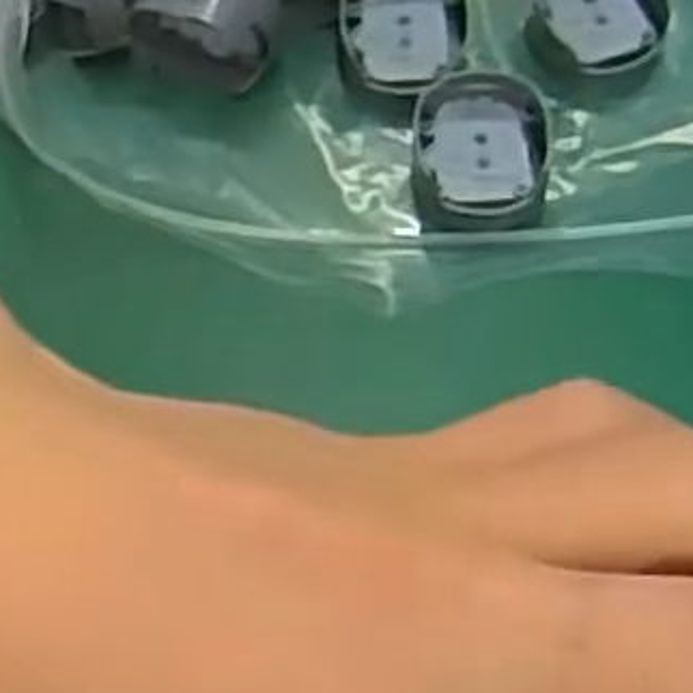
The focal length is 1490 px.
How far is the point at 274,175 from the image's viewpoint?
290 mm

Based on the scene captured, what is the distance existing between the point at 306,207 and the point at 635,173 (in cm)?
6.2

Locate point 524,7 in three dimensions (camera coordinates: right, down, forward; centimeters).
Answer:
(3.5, -6.7, 29.1)

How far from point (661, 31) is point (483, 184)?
4.8cm

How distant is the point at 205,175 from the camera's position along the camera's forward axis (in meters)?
0.293

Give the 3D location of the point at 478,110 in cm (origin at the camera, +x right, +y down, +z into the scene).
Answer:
(2.5, -4.5, 28.1)

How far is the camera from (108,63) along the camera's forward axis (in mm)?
294

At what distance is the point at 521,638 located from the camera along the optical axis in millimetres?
184

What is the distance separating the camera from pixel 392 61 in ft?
0.946

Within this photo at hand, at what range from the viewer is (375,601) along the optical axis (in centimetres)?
18.5

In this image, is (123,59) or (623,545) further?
(123,59)

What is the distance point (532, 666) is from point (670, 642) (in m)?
0.017

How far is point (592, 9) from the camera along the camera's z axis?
28.9 cm

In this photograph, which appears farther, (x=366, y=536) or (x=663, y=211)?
(x=663, y=211)

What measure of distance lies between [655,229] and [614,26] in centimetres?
4.4

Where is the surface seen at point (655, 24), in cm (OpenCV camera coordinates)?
(5.9, -6.2, 28.7)

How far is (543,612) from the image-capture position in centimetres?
18.6

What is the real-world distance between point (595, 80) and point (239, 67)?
6.9 centimetres

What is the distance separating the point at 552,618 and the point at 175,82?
15.0cm

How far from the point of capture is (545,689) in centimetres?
18.2

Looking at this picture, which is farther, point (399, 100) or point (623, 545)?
point (399, 100)
